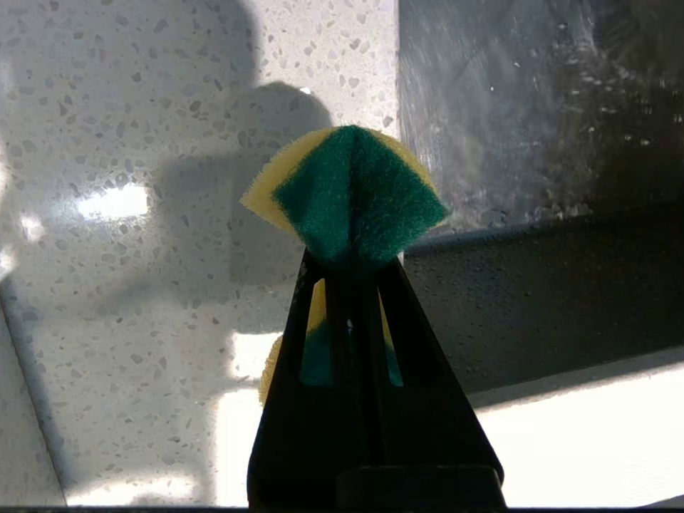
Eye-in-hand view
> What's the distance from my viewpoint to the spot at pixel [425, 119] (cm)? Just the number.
40.9
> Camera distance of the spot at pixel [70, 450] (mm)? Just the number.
179
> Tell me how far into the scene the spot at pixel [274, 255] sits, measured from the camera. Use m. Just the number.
0.181
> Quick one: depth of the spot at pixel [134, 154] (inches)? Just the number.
6.1
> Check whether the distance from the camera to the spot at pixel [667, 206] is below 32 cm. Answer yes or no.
No
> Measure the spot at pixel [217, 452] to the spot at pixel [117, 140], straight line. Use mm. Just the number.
137
